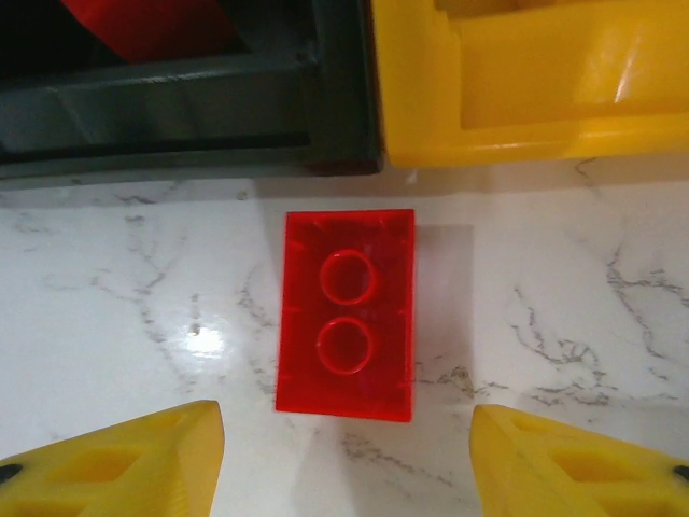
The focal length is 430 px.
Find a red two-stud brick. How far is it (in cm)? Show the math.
Position in the image: (347, 312)
Edges: (343, 416), (350, 211)
Size in the image = sqrt((350 - 343)^2 + (416 - 211)^2) = 205 px
Actual size: about 4.7 cm
Distance from the camera = focal length * actual size / size in the image = 430 * 4.7 / 205 = 9.9 cm
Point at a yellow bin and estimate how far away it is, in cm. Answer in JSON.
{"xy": [528, 75], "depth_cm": 7.9}
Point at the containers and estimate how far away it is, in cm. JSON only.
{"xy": [345, 120], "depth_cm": 8.8}
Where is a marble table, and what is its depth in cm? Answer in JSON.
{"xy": [130, 312], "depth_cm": 13.7}
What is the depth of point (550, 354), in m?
0.11
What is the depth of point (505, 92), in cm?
8.1
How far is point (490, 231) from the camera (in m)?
0.12
